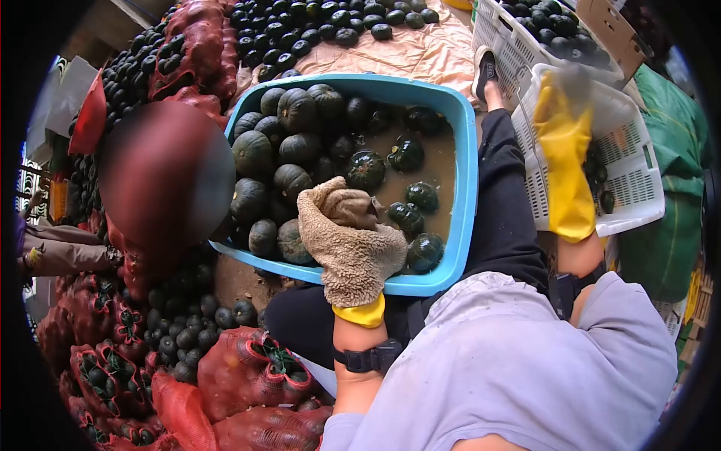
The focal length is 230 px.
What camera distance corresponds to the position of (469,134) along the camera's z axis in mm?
417

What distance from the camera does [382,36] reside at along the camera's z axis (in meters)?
0.771

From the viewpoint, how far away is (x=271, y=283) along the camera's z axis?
0.761 meters

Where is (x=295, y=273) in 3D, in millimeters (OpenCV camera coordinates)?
(-144, 101, 430)

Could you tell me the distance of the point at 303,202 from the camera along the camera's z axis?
363 mm

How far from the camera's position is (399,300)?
424mm

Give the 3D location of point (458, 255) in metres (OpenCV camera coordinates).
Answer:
(0.166, 0.062, 0.400)

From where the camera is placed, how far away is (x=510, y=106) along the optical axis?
0.675 meters

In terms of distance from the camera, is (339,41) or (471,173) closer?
(471,173)

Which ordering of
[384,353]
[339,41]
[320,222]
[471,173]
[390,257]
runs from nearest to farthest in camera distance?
1. [384,353]
2. [320,222]
3. [471,173]
4. [390,257]
5. [339,41]

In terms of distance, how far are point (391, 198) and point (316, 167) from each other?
0.185 meters

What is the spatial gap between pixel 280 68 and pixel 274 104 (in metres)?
0.545

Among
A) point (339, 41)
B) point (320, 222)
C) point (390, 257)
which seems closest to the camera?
point (320, 222)

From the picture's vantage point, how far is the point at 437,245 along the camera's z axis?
0.465 m

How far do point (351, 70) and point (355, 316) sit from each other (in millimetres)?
889

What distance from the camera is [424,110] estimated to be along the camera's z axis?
19.39 inches

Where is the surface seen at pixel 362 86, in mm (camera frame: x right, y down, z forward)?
(-13, -323, 483)

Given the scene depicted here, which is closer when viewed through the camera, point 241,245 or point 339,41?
point 241,245

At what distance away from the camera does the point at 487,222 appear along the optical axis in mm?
471

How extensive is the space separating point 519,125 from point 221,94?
3.809 ft

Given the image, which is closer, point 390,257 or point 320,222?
point 320,222

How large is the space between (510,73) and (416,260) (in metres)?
0.739

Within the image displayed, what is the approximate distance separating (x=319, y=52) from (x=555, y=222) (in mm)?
1069
